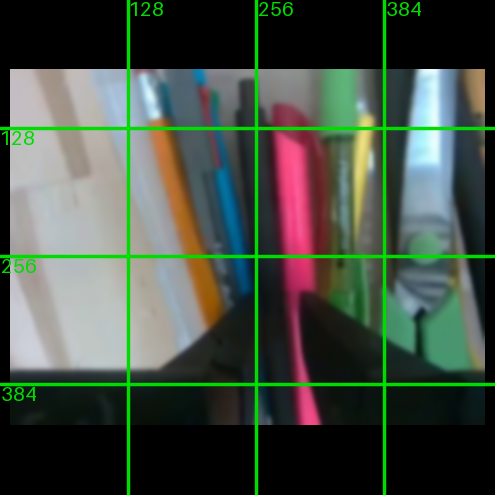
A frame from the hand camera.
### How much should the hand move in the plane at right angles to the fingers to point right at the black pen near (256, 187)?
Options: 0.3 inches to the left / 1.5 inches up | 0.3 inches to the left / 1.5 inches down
0.3 inches to the left / 1.5 inches up

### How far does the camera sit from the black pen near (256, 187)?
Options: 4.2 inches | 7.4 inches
4.2 inches

